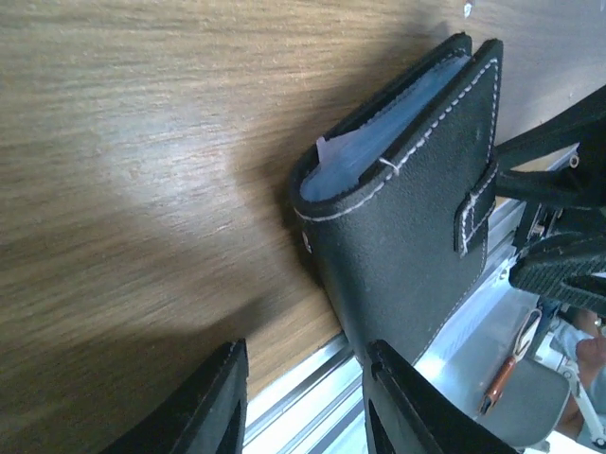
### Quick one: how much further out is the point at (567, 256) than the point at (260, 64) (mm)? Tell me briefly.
Just about 50 mm.

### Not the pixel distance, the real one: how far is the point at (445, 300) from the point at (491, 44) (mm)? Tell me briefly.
That's roughly 89 mm.

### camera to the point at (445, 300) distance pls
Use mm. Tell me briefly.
142 mm.

